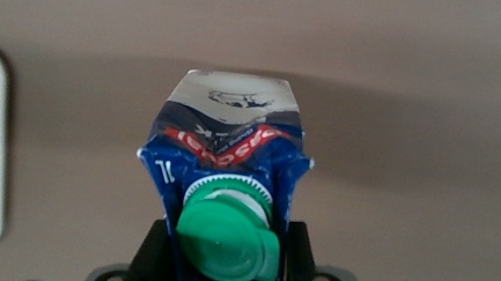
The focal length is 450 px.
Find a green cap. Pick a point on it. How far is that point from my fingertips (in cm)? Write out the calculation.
Where the fingertips would meet: pixel (232, 247), depth ≈ 16.4 cm
Green cap: pixel (227, 238), depth ≈ 14.0 cm
Ahead = object depth - fingertip depth = 14.0 - 16.4 = -2.4 cm
Right of the fingertips ≈ 0.0 cm
Down from the fingertips ≈ -1.2 cm
Total distance = √(ahead² + right² + down²) = √((-2.4)² + 0.0² + (-1.2)²) = 2.7 cm
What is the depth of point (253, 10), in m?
0.390
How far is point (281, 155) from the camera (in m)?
0.154
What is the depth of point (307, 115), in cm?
41.4
